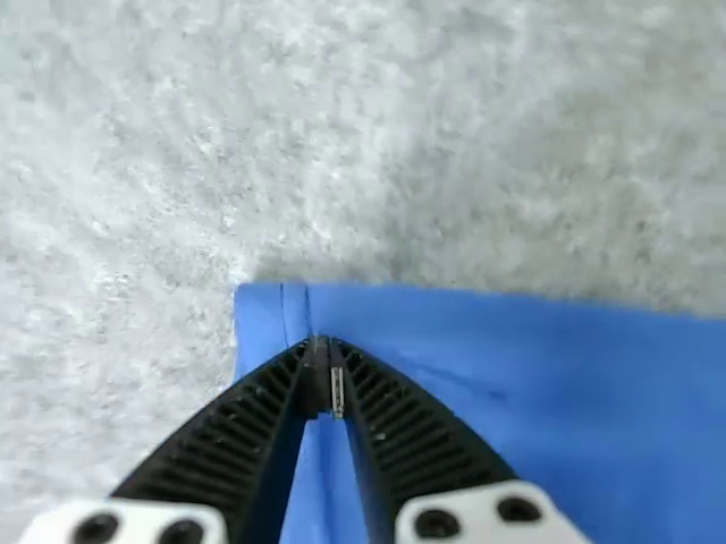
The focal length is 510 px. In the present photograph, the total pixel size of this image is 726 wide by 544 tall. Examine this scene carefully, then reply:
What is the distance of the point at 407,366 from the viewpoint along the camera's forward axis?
0.147 metres

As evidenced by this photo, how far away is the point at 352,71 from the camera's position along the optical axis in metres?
0.149

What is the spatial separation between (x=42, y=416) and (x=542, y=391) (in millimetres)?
160

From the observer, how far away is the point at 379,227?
0.159 metres

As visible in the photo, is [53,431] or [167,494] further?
[53,431]

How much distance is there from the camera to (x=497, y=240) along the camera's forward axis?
0.157m

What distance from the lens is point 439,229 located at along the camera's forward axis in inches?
6.21

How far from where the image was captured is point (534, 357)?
0.145 metres

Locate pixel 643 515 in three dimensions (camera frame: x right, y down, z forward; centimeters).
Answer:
(8.3, 7.0, 14.4)

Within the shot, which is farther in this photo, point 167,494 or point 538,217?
point 538,217

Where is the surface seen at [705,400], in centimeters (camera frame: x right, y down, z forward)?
(9.9, 3.7, 14.3)

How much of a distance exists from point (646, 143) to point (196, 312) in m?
0.143

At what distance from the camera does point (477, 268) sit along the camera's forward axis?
15.9 cm

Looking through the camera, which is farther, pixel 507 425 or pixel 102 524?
pixel 507 425

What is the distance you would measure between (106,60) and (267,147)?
0.054 metres

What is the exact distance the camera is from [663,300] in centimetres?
15.8

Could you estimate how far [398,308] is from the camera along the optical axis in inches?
5.77

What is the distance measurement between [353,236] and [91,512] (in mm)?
104

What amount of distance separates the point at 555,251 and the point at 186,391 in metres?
0.124

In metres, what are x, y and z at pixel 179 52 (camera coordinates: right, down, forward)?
(-0.049, -0.063, 0.151)

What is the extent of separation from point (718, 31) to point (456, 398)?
0.124 metres
